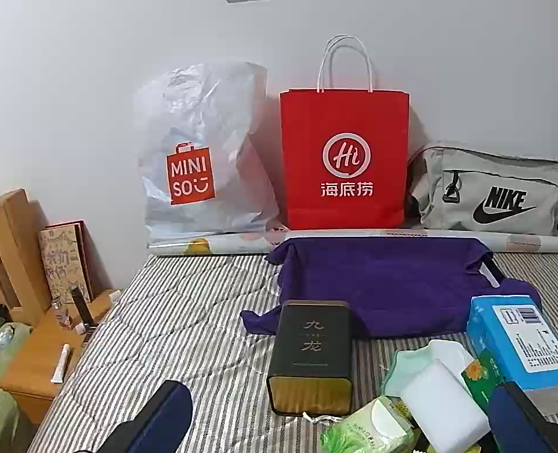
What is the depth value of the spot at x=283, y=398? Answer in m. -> 0.31 meters.
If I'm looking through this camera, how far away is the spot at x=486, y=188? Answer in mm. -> 592 millimeters.
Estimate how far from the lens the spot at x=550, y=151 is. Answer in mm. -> 681 millimeters.
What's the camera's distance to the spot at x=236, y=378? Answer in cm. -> 38 centimeters.
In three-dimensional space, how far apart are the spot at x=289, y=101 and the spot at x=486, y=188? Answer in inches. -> 16 inches.
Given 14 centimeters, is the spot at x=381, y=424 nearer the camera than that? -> No.
